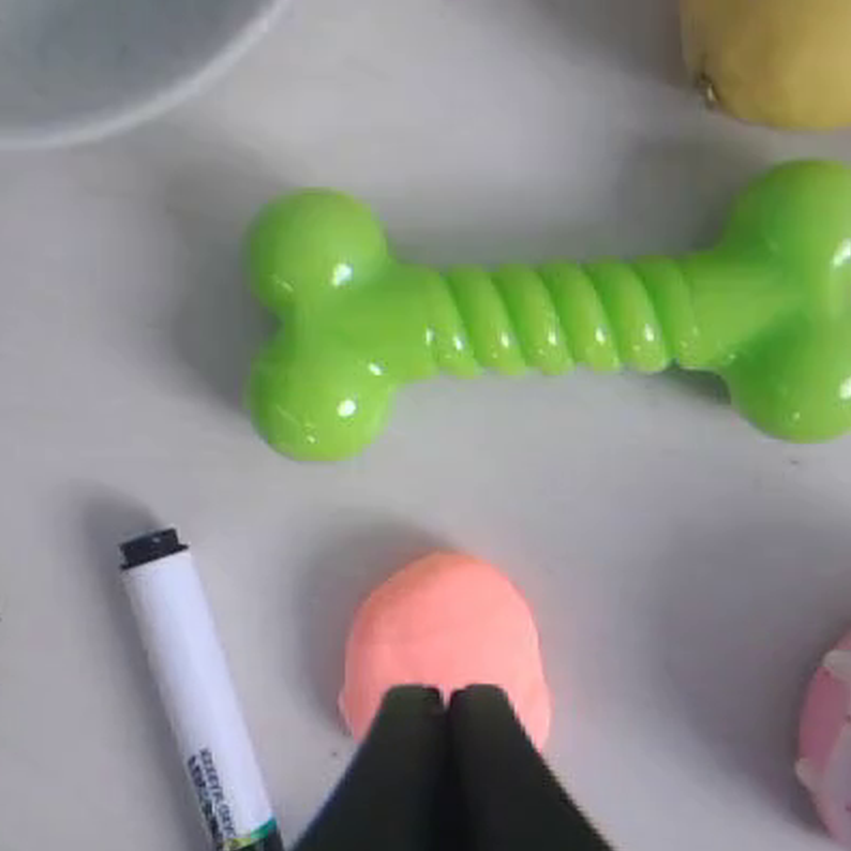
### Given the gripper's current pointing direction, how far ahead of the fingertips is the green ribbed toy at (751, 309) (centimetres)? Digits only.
10.8

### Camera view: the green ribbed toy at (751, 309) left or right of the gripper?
right

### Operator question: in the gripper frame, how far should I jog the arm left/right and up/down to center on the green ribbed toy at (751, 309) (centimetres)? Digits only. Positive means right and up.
[6.3, 3.0]

